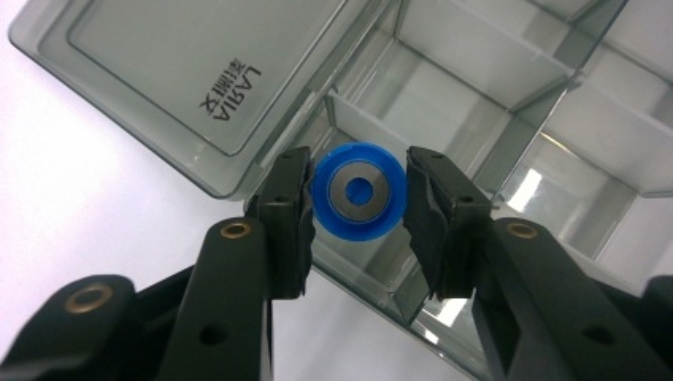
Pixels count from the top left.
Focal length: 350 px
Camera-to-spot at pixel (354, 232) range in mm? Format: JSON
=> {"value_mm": 97}
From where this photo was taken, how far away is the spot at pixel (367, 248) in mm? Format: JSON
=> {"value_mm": 150}
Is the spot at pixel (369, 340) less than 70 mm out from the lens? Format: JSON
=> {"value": false}
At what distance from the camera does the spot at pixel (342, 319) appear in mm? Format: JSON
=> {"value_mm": 149}
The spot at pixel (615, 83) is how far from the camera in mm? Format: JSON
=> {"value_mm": 151}
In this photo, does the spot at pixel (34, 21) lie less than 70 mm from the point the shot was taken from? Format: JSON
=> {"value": false}
